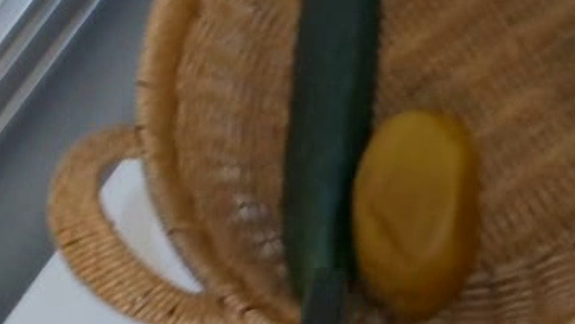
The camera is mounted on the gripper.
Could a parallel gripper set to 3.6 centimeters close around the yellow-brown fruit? No
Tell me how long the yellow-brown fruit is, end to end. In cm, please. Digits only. 9.0
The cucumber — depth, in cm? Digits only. 43.2
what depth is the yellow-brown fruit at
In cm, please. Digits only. 40.0
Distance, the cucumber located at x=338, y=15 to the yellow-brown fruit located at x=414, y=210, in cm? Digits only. 9.6
